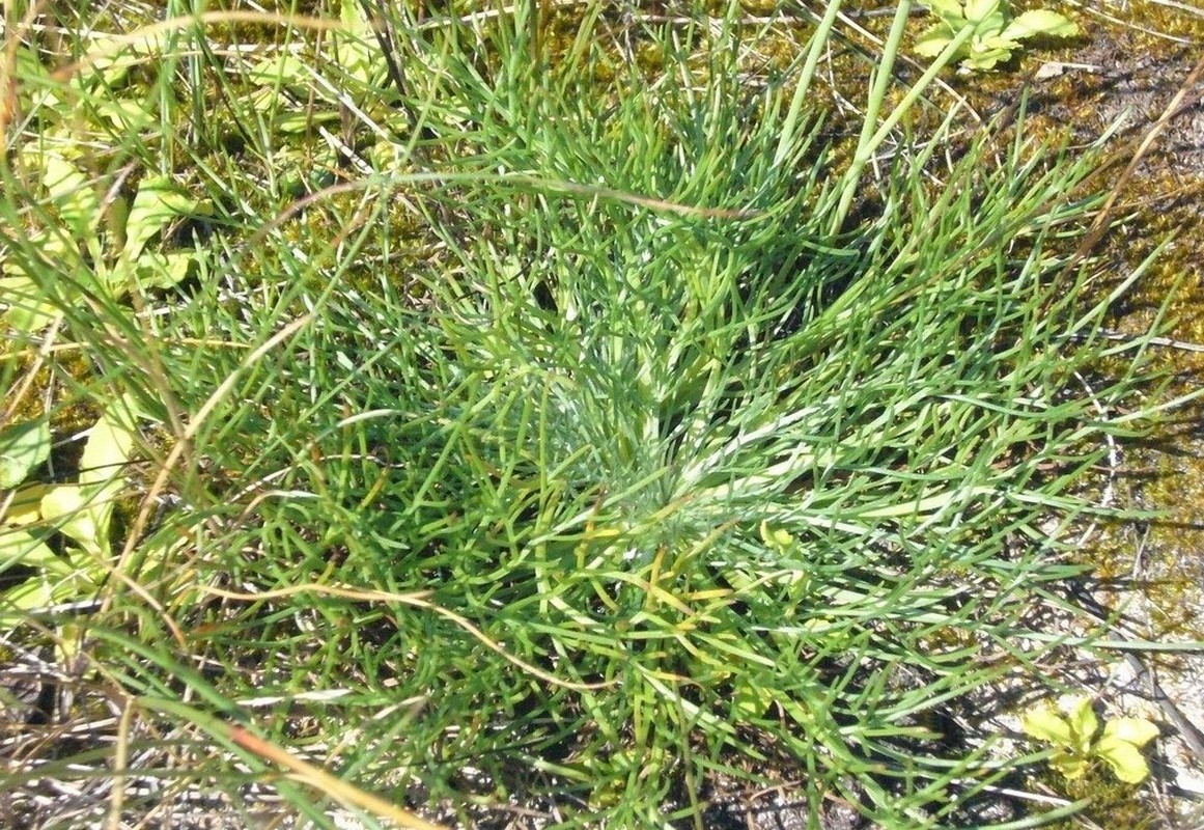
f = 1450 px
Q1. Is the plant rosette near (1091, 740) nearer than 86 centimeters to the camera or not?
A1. yes

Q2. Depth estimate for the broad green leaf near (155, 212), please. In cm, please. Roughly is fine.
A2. approximately 48 centimeters

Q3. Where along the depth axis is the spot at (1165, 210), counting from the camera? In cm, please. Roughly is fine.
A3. approximately 49 centimeters

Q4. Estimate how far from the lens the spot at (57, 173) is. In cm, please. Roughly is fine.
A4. approximately 49 centimeters

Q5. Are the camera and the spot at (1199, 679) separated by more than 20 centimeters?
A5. yes

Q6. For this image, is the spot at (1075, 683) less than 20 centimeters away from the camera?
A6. no

